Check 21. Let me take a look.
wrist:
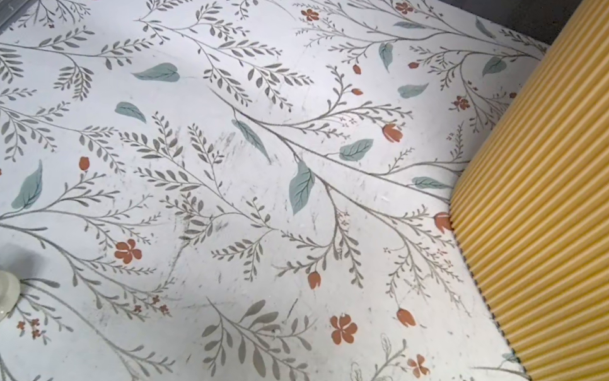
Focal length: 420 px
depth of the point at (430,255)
27.6 cm
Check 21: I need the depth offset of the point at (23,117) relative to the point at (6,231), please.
4.2 cm
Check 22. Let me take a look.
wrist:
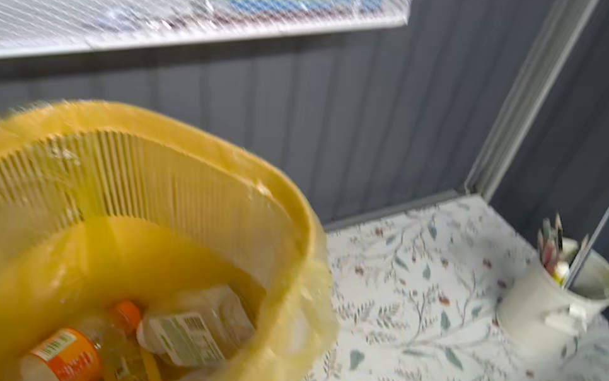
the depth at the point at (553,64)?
71.4 cm
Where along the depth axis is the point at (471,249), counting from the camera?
71.4 cm
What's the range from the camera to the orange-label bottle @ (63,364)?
34.1 cm
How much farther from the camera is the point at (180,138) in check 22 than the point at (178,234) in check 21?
8.0 cm
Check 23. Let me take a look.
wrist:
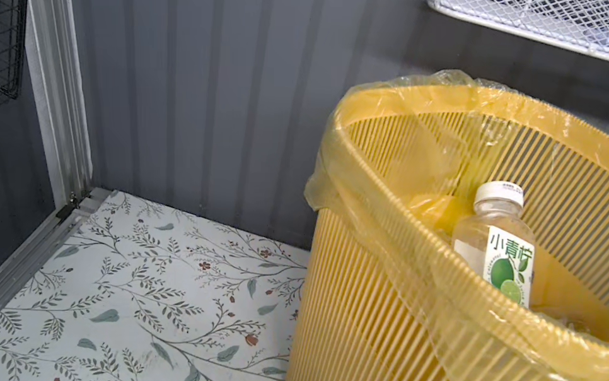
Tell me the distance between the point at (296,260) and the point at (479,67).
32.3 cm
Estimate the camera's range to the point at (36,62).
54.0 cm
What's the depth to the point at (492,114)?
41.1 cm
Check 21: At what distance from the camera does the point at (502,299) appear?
25.5 cm
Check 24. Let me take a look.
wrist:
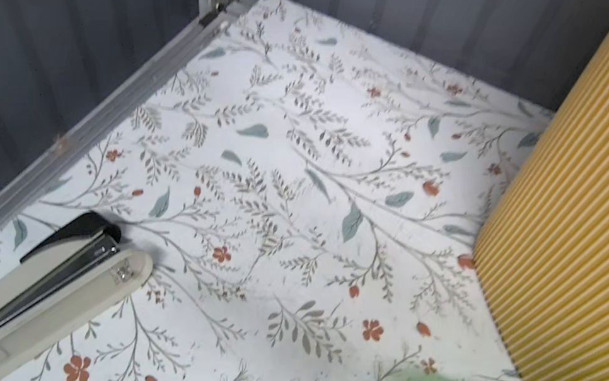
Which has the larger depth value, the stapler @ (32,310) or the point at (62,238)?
the point at (62,238)
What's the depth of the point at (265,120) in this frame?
43.2 cm
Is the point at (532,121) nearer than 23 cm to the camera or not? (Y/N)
N
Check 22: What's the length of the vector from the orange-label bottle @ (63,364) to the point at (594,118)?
75.8 cm
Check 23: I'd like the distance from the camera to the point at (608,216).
36.9 cm
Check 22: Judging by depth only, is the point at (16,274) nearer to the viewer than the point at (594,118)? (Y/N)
Y
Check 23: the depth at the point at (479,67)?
50.8 cm
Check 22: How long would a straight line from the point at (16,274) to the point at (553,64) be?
76.7 cm
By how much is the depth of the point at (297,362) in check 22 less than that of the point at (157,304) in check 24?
8.9 cm
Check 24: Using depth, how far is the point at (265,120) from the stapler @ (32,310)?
26.2 cm
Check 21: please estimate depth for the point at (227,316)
22.4 cm
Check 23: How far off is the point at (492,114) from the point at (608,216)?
12.3 cm
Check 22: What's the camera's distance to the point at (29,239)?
33.0 cm
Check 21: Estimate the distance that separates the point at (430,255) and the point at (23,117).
27.2 cm
